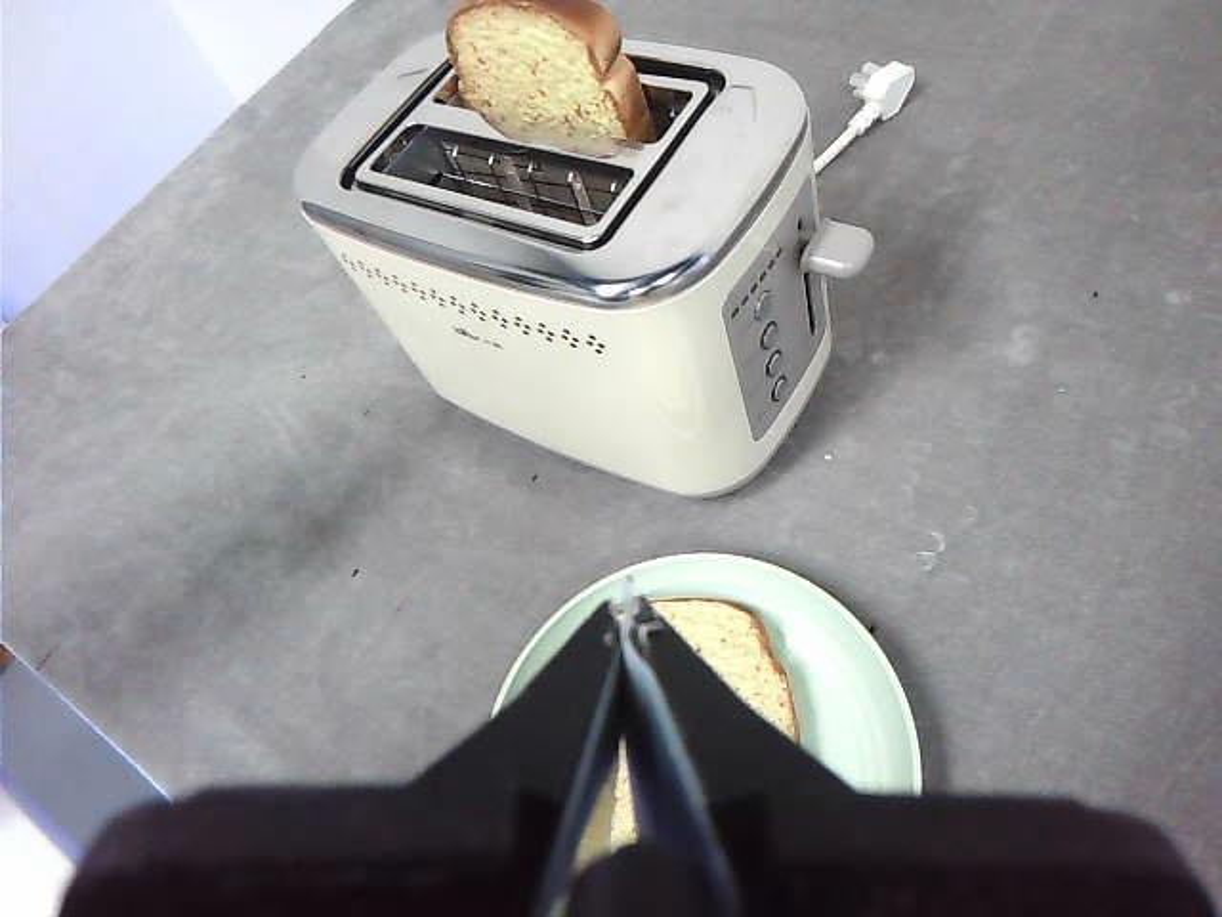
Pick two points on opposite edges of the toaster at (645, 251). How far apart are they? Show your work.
Actual size ~ 28.6 cm
Endpoints: (330, 122), (827, 325)
Size in pixels = sqrt((827 - 330)**2 + (325 - 122)**2) = 537 px
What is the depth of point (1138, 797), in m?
0.361
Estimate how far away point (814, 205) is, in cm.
40.8
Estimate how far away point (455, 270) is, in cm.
38.9
